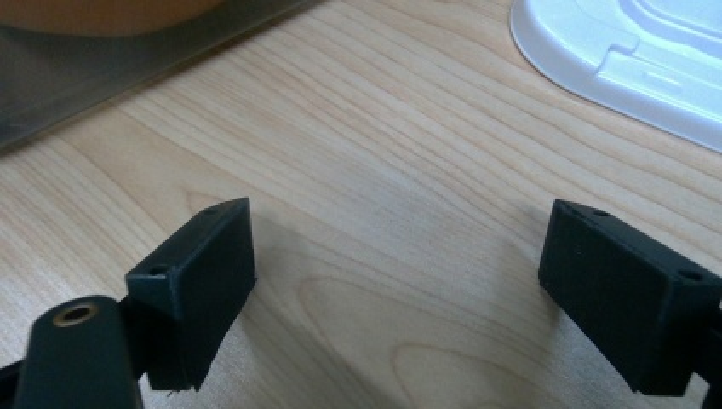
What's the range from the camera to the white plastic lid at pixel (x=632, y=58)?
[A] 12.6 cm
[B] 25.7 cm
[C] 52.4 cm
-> A
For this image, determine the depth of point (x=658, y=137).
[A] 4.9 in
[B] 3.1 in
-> A
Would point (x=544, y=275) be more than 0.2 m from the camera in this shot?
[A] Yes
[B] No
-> B
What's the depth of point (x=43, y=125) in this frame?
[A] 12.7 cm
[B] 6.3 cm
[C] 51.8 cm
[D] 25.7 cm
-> A
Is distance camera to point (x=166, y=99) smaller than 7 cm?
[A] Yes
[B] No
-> B
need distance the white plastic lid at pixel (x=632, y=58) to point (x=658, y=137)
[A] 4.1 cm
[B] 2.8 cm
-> B
